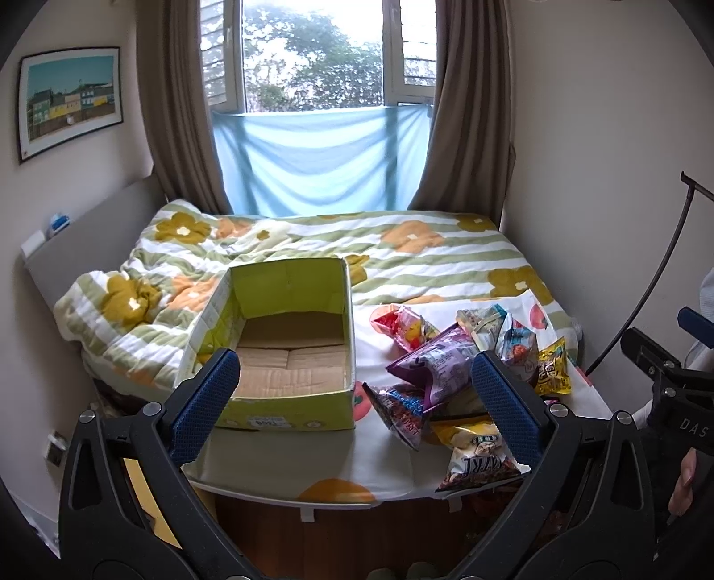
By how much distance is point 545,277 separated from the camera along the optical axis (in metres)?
1.072

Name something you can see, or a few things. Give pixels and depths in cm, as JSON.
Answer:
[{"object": "matt cardboard box", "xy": [286, 357], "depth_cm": 48.1}]

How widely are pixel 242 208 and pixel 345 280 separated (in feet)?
4.768

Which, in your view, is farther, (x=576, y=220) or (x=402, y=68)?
(x=402, y=68)

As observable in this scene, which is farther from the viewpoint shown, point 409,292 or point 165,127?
point 165,127

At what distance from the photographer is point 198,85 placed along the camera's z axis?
1.066m

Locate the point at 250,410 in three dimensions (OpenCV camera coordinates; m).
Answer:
(-0.135, 0.172, 0.300)

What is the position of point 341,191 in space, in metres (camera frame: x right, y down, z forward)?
(-0.098, -0.519, 1.669)

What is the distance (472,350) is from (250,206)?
169.8cm

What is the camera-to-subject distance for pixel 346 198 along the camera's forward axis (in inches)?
66.78

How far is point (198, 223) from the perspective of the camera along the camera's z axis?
1.271 m

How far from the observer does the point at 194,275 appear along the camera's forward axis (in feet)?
3.376

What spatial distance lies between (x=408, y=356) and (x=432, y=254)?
814 mm

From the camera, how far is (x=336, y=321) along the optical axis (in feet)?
1.826

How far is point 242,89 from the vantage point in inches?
50.21

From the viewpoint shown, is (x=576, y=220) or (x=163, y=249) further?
(x=163, y=249)

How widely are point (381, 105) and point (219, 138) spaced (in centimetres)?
100.9

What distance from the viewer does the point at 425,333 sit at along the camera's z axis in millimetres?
439
